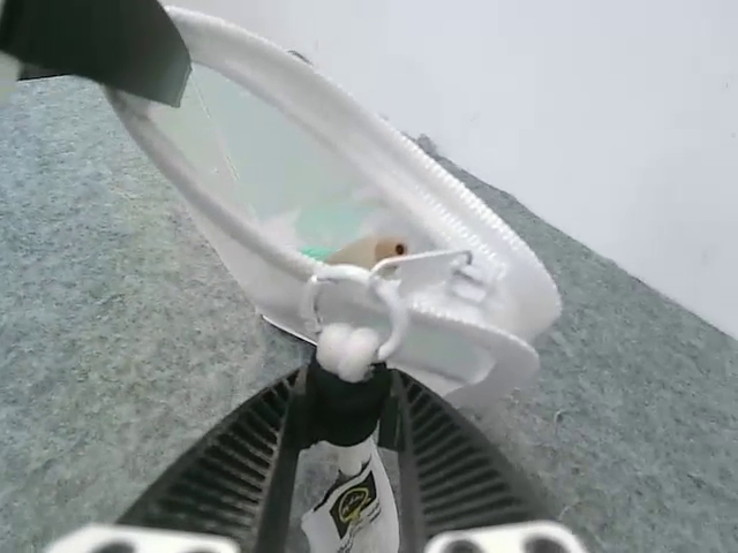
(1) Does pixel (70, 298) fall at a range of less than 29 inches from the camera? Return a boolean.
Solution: True
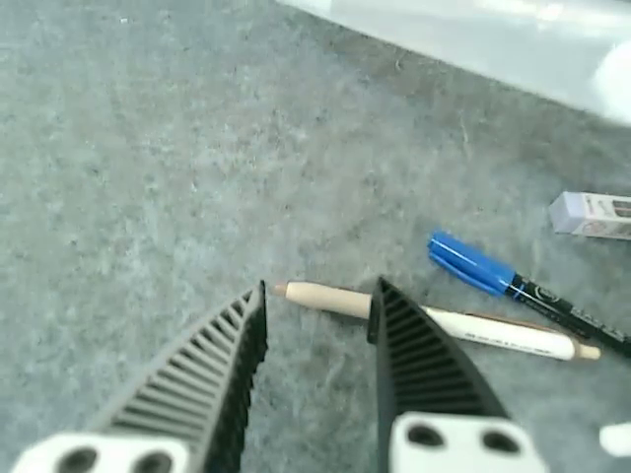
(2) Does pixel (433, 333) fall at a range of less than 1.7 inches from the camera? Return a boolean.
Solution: False
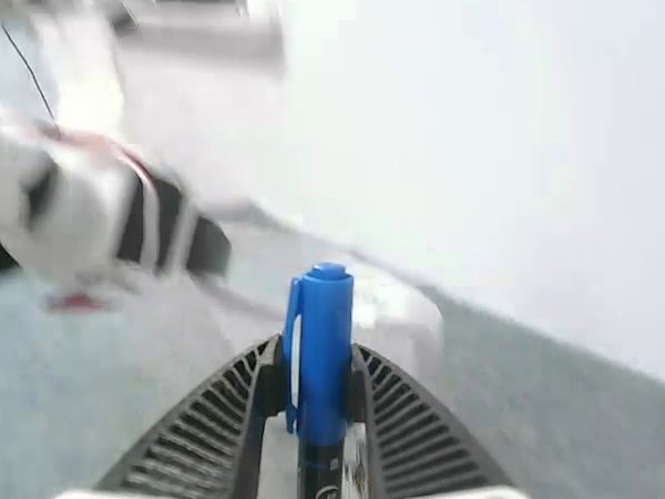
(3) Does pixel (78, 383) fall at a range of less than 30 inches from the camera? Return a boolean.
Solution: True
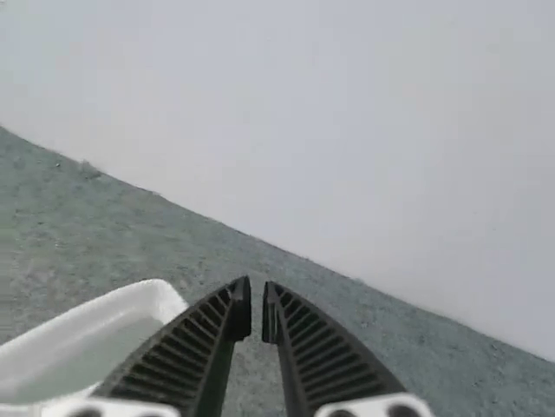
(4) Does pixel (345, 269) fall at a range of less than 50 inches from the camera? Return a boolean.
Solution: True
